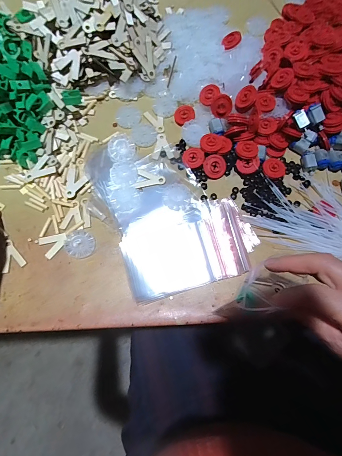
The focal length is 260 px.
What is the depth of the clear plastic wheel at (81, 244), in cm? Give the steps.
Edge pixels: (64, 244), (96, 244)
Actual span ~ 4.4 cm
Span in the image = 96 - 64 = 32 px
Depth = focal length * actual span / span in the image = 260 * 4.4 / 32 = 35.8 cm
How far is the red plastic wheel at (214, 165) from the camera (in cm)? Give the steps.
Edge pixels: (214, 154), (214, 180)
Actual span ~ 3.8 cm
Span in the image = 180 - 154 = 26 px
Depth = focal length * actual span / span in the image = 260 * 3.8 / 26 = 38.0 cm
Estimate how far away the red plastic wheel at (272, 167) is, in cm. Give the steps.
Edge pixels: (262, 169), (286, 169)
Actual span ~ 3.5 cm
Span in the image = 286 - 262 = 24 px
Depth = focal length * actual span / span in the image = 260 * 3.5 / 24 = 37.9 cm
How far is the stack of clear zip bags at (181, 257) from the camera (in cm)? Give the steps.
Edge pixels: (126, 274), (256, 235)
Actual span ~ 18.2 cm
Span in the image = sqrt((256 - 126)**2 + (274 - 235)**2) = 136 px
Depth = focal length * actual span / span in the image = 260 * 18.2 / 136 = 34.8 cm
